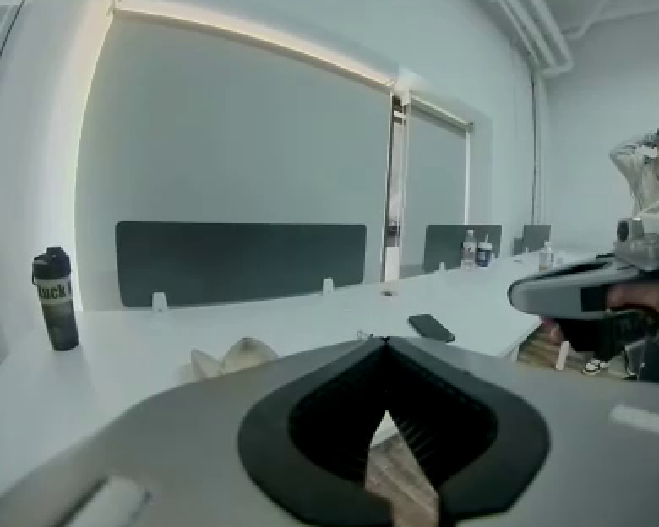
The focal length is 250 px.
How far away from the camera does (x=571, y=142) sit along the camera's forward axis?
1657 millimetres

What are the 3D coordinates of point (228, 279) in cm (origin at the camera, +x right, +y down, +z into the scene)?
(-30.6, 5.3, 79.2)

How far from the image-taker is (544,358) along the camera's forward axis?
4.829 feet

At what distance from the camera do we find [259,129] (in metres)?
0.894

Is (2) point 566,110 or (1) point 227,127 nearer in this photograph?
(1) point 227,127

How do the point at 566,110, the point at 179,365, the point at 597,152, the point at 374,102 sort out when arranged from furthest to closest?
the point at 566,110 → the point at 597,152 → the point at 374,102 → the point at 179,365

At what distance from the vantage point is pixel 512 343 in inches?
21.40

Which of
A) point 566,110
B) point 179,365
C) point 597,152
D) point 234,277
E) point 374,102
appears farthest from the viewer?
point 566,110

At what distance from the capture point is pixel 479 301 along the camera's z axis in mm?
828

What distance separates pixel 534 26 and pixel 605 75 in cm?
104.0

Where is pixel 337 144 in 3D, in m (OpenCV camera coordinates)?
(0.019, -0.522, 1.053)

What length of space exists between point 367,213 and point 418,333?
2.323ft

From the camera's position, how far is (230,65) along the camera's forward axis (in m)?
0.783

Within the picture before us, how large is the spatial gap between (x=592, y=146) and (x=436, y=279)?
239.4 centimetres

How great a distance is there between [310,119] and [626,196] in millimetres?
2808

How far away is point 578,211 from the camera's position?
1.729 metres

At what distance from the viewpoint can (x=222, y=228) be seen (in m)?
0.748

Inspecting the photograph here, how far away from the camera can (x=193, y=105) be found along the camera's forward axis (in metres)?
0.770

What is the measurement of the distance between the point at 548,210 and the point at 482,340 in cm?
241.5

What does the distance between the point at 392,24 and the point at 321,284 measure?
1.272 m

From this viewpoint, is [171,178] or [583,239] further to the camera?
[583,239]

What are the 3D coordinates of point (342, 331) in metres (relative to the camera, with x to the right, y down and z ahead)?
(0.030, 0.177, 0.667)

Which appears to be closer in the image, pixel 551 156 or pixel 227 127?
pixel 227 127
